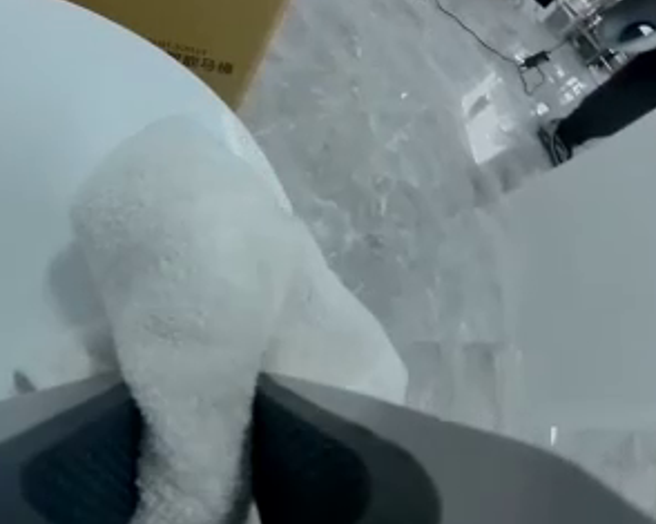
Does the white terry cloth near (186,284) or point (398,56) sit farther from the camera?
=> Point (398,56).
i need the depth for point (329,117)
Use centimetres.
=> Roughly 85.6 centimeters.
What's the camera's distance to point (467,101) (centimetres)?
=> Roughly 128.4 centimeters.
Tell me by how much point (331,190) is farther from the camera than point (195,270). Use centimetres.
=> Roughly 68.8 centimeters.
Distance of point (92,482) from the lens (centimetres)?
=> Roughly 6.5 centimeters.
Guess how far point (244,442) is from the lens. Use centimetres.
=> Roughly 10.1 centimeters.
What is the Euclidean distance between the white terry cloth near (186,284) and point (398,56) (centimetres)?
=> Roughly 131.3 centimeters.
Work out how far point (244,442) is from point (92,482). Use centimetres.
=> Roughly 4.7 centimeters.
